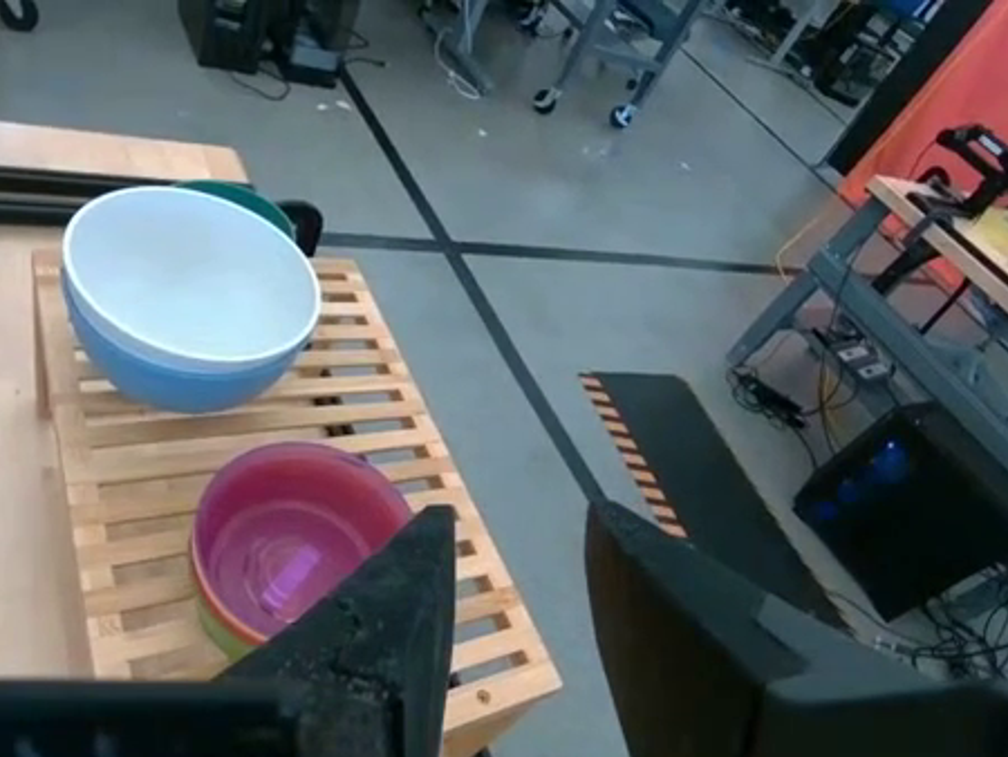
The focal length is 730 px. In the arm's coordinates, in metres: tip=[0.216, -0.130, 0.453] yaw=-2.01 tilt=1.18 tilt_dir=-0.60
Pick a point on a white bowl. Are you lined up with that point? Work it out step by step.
White bowl: pixel (191, 281)
Spot straight below the gripper: below the image
Offset right in the image ≈ -0.099 m
Offset up in the image ≈ 0.341 m
Image right, in the arm's axes = (cos(yaw), sin(yaw)) = (cos(-2.01), sin(-2.01)) = (-0.425, -0.905)
Image up, in the arm's axes = (-sin(yaw), cos(yaw)) = (0.905, -0.425)
Move = offset right × image right + offset up × image up = -0.099 × (-0.425, -0.905) + 0.341 × (0.905, -0.425) = (0.351, -0.055) m
Goal = tip + move = (0.216, -0.130) + (0.351, -0.055) = (0.567, -0.185) m
Distance to move = √(0.351² + (-0.055)²) = 0.355 m
Lined up (within 0.02 m)? 0.355 ≥ 0.02, so no
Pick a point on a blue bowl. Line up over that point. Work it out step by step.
Blue bowl: pixel (178, 390)
Spot straight below the gripper: below the image
Offset right in the image ≈ -0.082 m
Offset up in the image ≈ 0.240 m
Image right, in the arm's axes = (cos(yaw), sin(yaw)) = (cos(-2.01), sin(-2.01)) = (-0.425, -0.905)
Image up, in the arm's axes = (-sin(yaw), cos(yaw)) = (0.905, -0.425)
Move = offset right × image right + offset up × image up = -0.082 × (-0.425, -0.905) + 0.240 × (0.905, -0.425) = (0.252, -0.028) m
Goal = tip + move = (0.216, -0.130) + (0.252, -0.028) = (0.468, -0.158) m
Distance to move = √(0.252² + (-0.028)²) = 0.254 m
Lined up before moving (within 0.02 m)? 0.254 ≥ 0.02, so no
